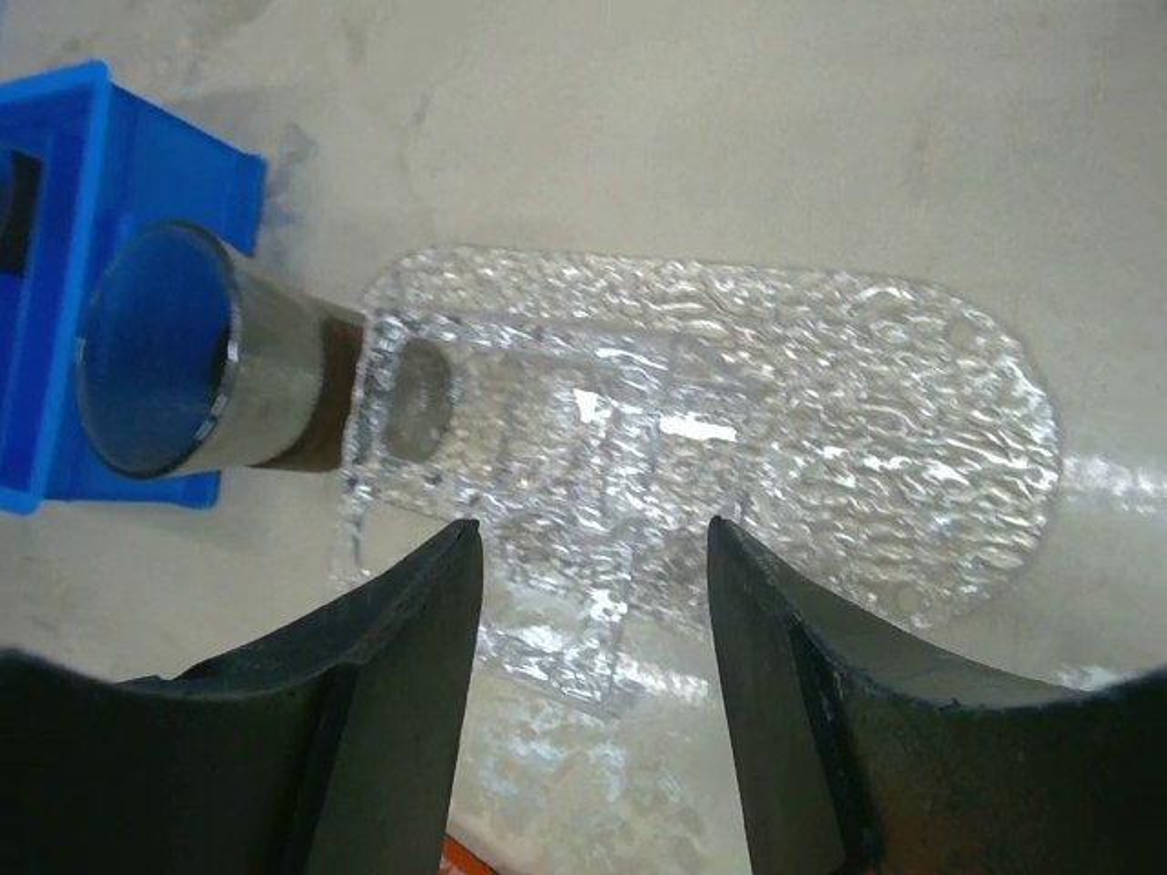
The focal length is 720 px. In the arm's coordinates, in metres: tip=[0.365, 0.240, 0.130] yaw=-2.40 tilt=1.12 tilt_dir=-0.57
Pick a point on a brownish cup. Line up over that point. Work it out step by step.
Brownish cup: pixel (172, 358)
Going straight down, the gripper lands at: (745, 550)
Gap right in the picture ≈ -0.184 m
Gap up in the picture ≈ 0.070 m
Picture right, in the arm's axes = (cos(yaw), sin(yaw)) = (cos(-2.40), sin(-2.40)) = (-0.737, -0.675)
Picture up, in the arm's axes = (-sin(yaw), cos(yaw)) = (0.675, -0.737)
Move = gap right × picture right + gap up × picture up = -0.184 × (-0.737, -0.675) + 0.070 × (0.675, -0.737) = (0.183, 0.073) m
New position = tip + move = (0.365, 0.240) + (0.183, 0.073) = (0.548, 0.313) m
Length of the move = √(0.183² + 0.073²) = 0.197 m
Lined up before the move (within 0.02 m)? 0.197 ≥ 0.02, so no
